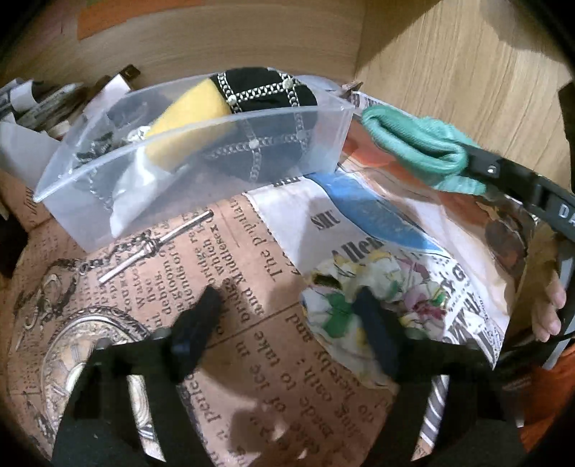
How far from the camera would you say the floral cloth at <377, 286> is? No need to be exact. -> 4 in
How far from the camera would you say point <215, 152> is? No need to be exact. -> 5 in
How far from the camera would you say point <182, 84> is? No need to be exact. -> 8 in
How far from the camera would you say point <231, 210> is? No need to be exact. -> 7 in
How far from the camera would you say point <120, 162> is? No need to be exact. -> 4 in
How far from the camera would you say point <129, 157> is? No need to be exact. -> 4 in
